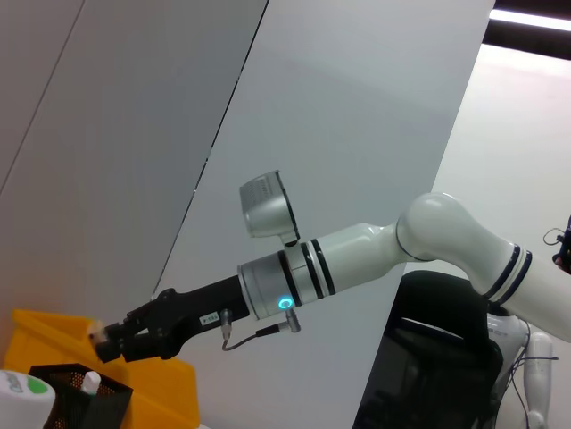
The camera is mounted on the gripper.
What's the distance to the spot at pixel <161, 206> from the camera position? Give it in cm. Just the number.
89.4
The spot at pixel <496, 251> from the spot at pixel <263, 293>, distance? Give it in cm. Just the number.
23.3
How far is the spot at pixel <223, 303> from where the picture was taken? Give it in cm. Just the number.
54.4
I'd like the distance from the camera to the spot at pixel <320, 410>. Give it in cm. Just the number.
88.9
